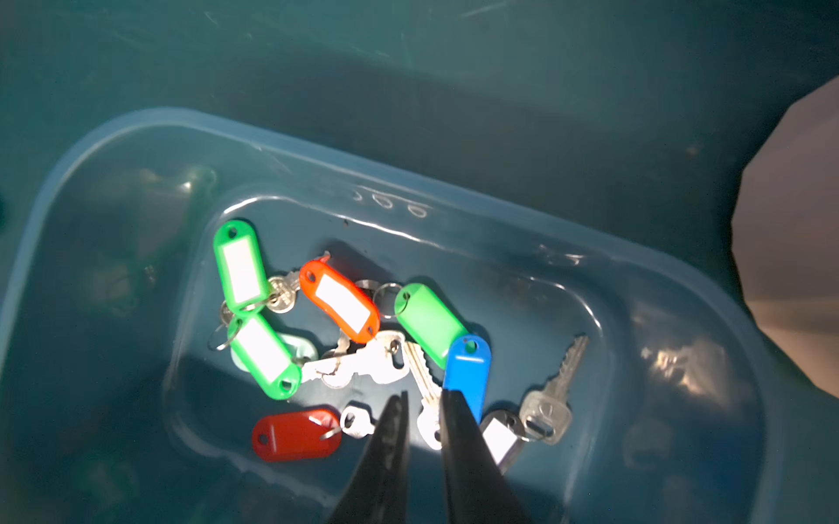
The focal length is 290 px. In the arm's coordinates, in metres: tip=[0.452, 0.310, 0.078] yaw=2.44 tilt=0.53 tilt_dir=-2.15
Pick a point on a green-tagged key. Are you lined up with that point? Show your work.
Green-tagged key: pixel (426, 319)
Where the gripper would land: (435, 368)
Offset right in the picture ≈ -0.004 m
Offset up in the picture ≈ 0.024 m
Picture right, in the arm's axes = (cos(yaw), sin(yaw)) = (cos(2.44), sin(2.44)) = (-0.764, 0.645)
Picture up, in the arm's axes = (-sin(yaw), cos(yaw)) = (-0.645, -0.764)
Move = offset right × picture right + offset up × picture up = -0.004 × (-0.764, 0.645) + 0.024 × (-0.645, -0.764) = (-0.012, -0.021) m
Goal = tip + move = (0.452, 0.310) + (-0.012, -0.021) = (0.440, 0.289) m
Length of the move = √((-0.012)² + (-0.021)²) = 0.024 m
Lined up (within 0.02 m)? 0.024 ≥ 0.02, so no
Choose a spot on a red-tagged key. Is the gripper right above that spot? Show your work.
Red-tagged key: pixel (298, 435)
Where the gripper would land: (435, 368)
Offset right in the picture ≈ -0.071 m
Offset up in the picture ≈ -0.034 m
Picture right, in the arm's axes = (cos(yaw), sin(yaw)) = (cos(2.44), sin(2.44)) = (-0.764, 0.645)
Picture up, in the arm's axes = (-sin(yaw), cos(yaw)) = (-0.645, -0.764)
Move = offset right × picture right + offset up × picture up = -0.071 × (-0.764, 0.645) + (-0.034) × (-0.645, -0.764) = (0.076, -0.020) m
Goal = tip + move = (0.452, 0.310) + (0.076, -0.020) = (0.528, 0.290) m
Length of the move = √(0.076² + (-0.020)²) = 0.079 m
Lined up (within 0.02 m)? 0.079 ≥ 0.02, so no
